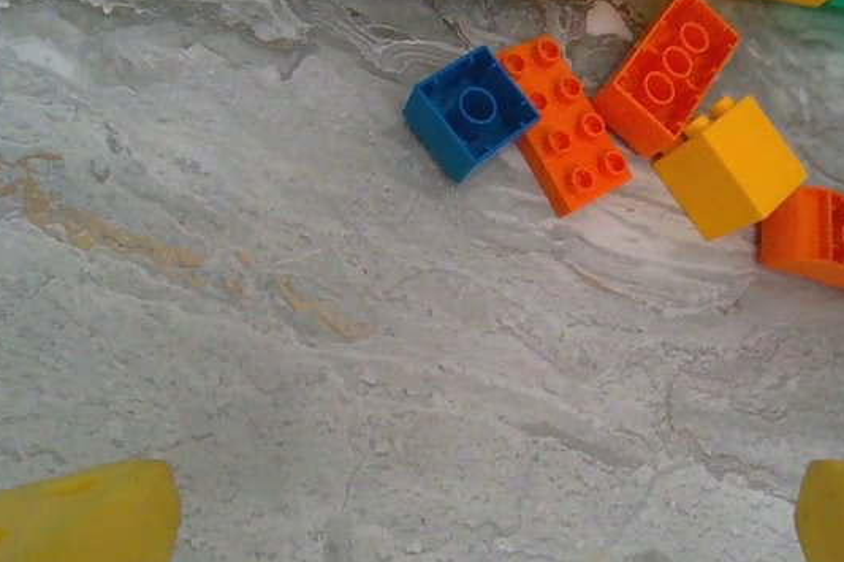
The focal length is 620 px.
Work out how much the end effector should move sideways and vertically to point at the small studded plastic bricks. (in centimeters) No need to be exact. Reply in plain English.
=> Needs 3cm right and 2cm up to point at the small studded plastic bricks.
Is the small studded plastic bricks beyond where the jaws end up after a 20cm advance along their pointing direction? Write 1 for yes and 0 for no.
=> 0
